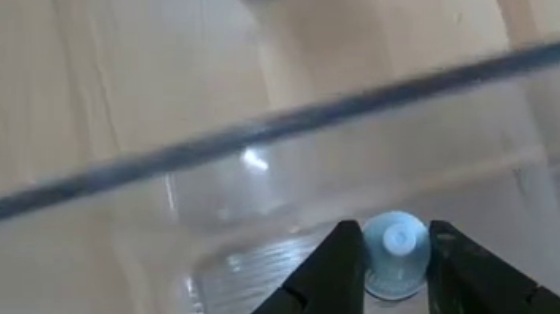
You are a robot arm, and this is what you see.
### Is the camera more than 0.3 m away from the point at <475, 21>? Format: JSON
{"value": false}

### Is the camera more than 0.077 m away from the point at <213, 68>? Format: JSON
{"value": true}

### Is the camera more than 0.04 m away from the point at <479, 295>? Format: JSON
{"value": true}

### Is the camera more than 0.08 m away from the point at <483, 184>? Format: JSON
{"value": true}

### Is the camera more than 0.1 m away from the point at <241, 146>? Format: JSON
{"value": true}

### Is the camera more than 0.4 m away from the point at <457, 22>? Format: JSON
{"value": false}

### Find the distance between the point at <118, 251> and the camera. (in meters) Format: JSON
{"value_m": 0.187}

